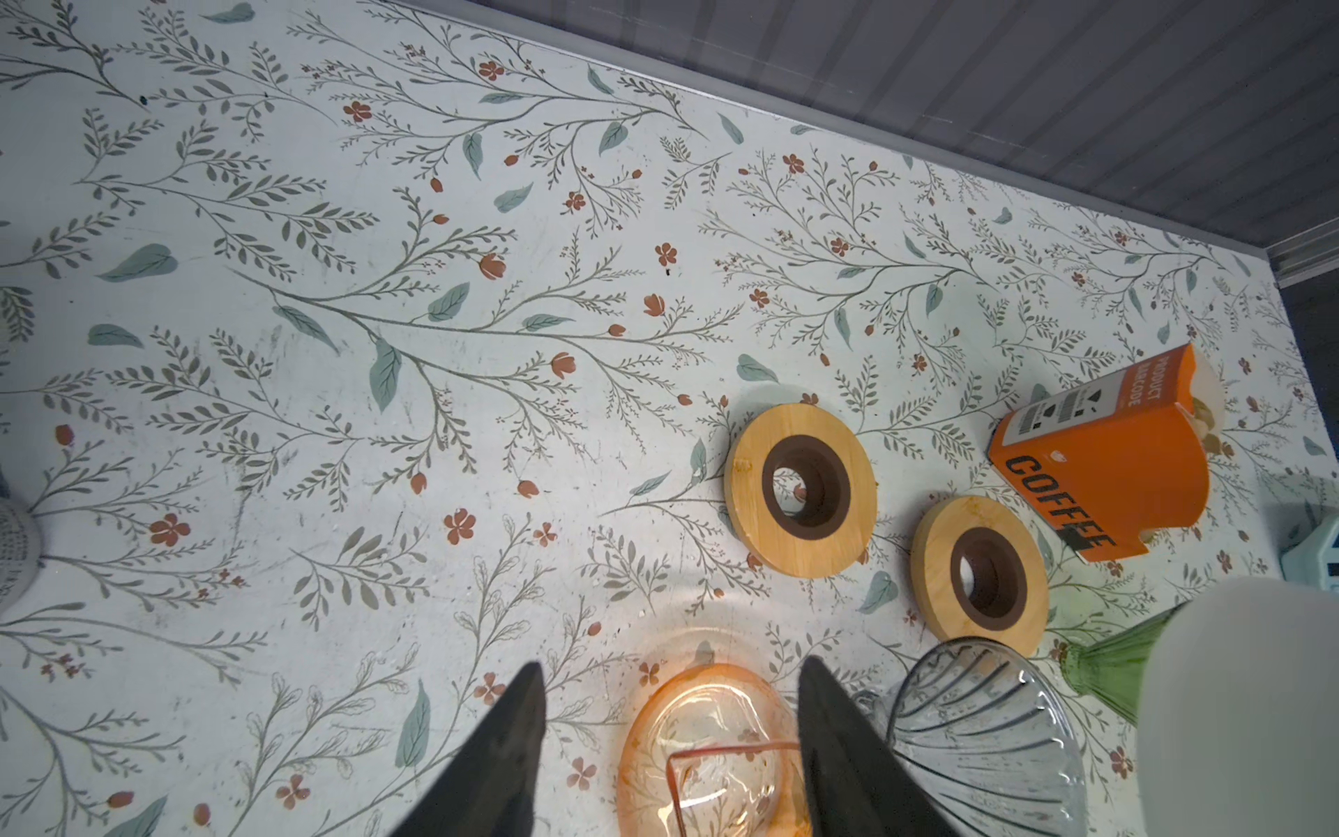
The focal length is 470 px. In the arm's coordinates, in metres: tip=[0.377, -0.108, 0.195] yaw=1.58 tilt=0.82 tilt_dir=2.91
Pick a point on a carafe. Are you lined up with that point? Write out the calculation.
Carafe: at (710, 739)
Spot straight below the gripper: (584, 626)
Offset right in the picture ~ 0.072 m
Offset up in the picture ~ -0.057 m
Picture right, in the arm's axes = (cos(yaw), sin(yaw)) = (cos(1.58), sin(1.58)) = (-0.009, 1.000)
Picture up, in the arm's axes = (-sin(yaw), cos(yaw)) = (-1.000, -0.009)
Move = offset right * picture right + offset up * picture up = 0.072 * (-0.009, 1.000) + (-0.057) * (-1.000, -0.009) = (0.056, 0.073) m
New position = tip + move = (0.377, -0.108) + (0.056, 0.073) = (0.433, -0.035) m
Distance to move = sqrt(0.056**2 + 0.073**2) = 0.092 m
Lined up (within 0.02 m)? 0.092 >= 0.02, so no
